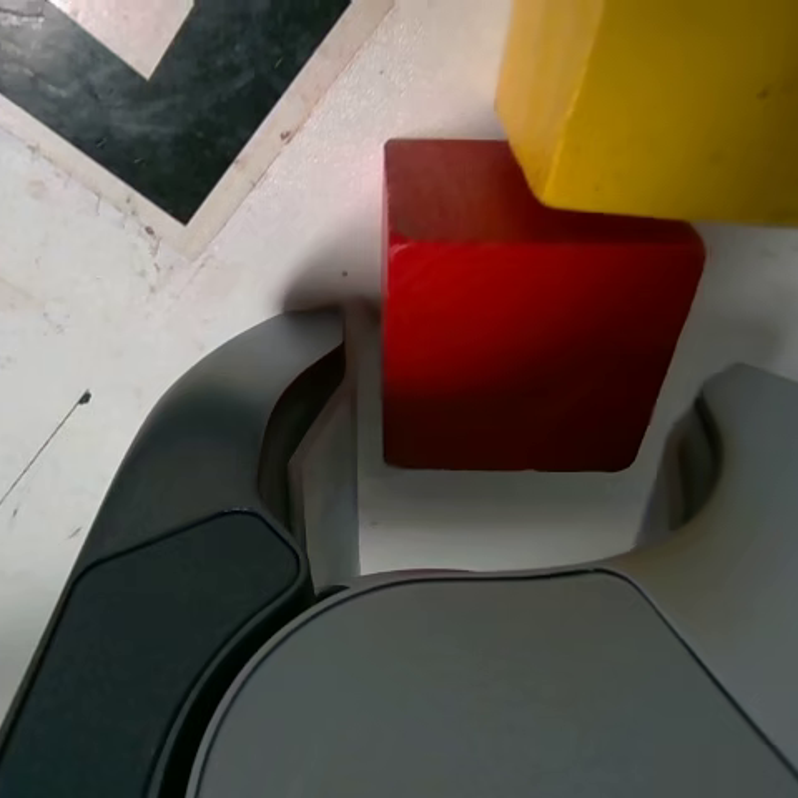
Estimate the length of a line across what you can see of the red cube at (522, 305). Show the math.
True span ~ 4.2 cm
Edges: (382, 304), (688, 308)
Apparent span = sqrt((688 - 382)**2 + (308 - 304)**2) = 306 px
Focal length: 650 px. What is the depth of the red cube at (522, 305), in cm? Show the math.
Distance from the camera = focal length * true span / apparent span = 650 * 4.2 / 306 = 8.9 cm
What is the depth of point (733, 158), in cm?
7.3
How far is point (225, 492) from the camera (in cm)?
7.8
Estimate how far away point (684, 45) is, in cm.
6.6
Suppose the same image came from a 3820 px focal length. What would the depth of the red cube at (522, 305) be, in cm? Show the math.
Distance from the camera = focal length * true span / apparent span = 3820 * 4.2 / 306 = 52.4 cm
